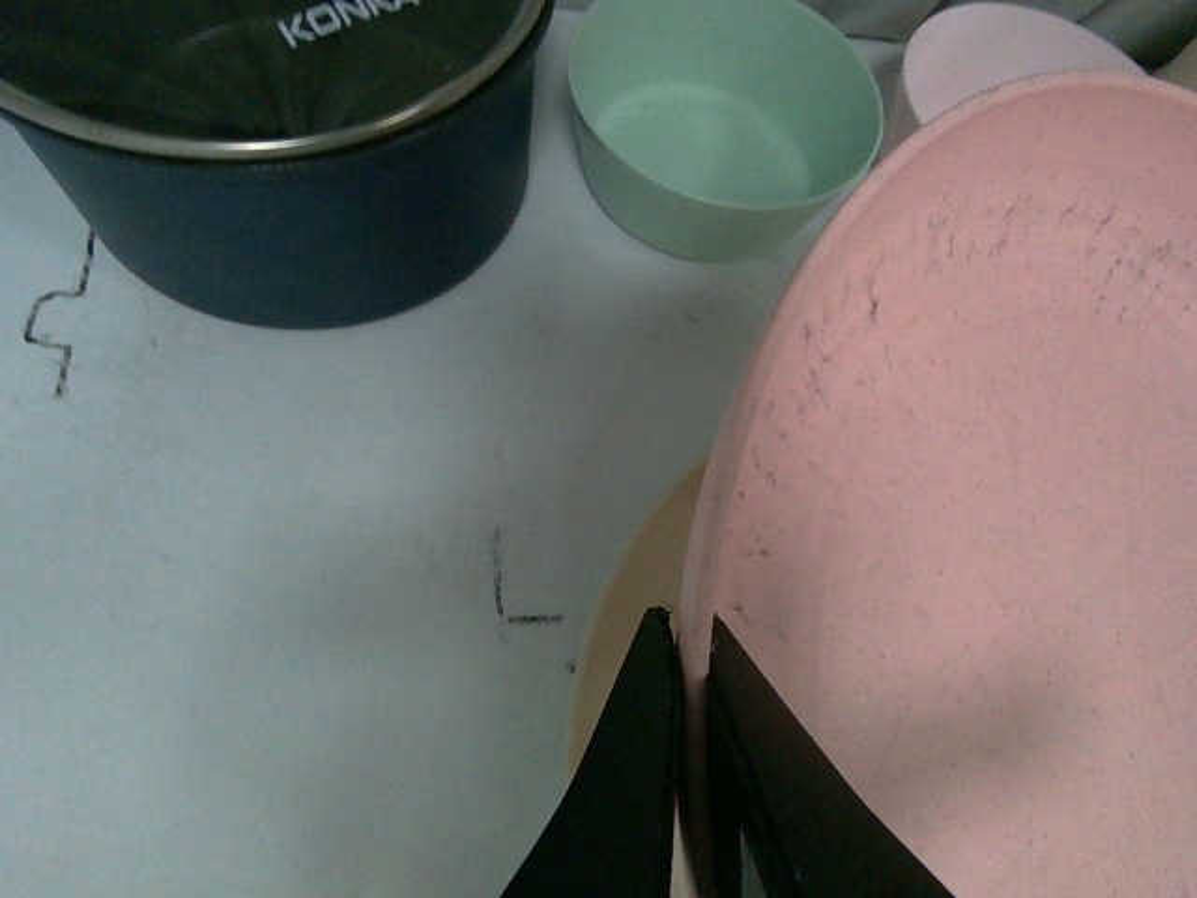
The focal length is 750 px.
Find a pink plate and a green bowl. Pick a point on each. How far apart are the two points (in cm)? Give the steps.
Pink plate: at (945, 534), depth ≈ 13.4 cm
Green bowl: at (730, 113), depth ≈ 32.1 cm
Offset in the image plane ≈ 16.3 cm
Depth offset = 32.1 - 13.4 = 18.7 cm
Distance = √(offset in the image plane² + depth offset²) = √(16.3² + 18.7²) = 24.8 cm
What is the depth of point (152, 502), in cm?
22.7
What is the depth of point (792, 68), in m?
0.304
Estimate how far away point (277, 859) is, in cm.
19.3
